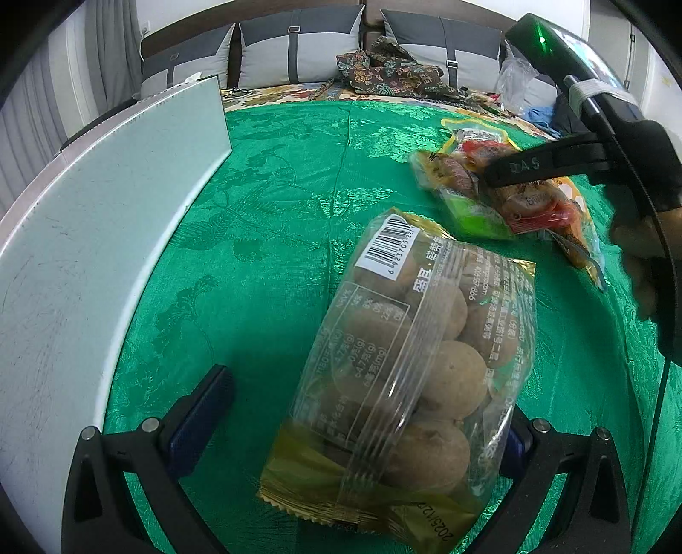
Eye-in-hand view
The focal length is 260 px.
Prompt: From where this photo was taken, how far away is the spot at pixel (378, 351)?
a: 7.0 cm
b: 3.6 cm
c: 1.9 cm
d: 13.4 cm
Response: a

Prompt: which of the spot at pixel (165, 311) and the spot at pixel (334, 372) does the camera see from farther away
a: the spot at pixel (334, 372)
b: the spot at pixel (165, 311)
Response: b

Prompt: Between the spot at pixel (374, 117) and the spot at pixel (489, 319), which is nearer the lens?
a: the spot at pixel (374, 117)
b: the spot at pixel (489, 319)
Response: b

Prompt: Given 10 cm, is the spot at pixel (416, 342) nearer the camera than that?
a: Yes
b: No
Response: a

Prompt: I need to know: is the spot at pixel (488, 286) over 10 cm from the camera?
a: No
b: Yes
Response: a

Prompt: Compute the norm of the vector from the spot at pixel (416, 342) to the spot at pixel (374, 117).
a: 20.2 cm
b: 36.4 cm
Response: b

